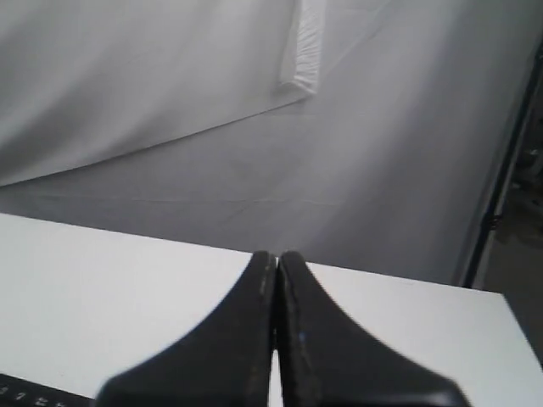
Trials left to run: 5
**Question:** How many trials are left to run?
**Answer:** There are 5 trials left to run.

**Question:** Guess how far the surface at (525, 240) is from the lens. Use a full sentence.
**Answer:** In this image, the depth of the surface at (525, 240) is roughly 2.167 metres.

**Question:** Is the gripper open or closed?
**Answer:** The gripper looks closed, with its fingers almost touching.

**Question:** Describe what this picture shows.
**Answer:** A mostly bare white tabletop stands in front of a hanging grey sheet, with dark gripper parts in the foreground.

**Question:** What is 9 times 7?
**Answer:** 63

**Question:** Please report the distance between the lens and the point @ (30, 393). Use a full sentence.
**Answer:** In this image, the depth of the point @ (30, 393) is roughly 0.415 metres.

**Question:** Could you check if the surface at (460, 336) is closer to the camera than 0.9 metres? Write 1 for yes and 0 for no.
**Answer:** 1

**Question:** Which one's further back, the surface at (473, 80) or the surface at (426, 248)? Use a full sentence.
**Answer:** Comparing the surface at (426, 248) and the surface at (473, 80), the more distant object is the surface at (426, 248).

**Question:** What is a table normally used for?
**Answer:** Holding things or working on

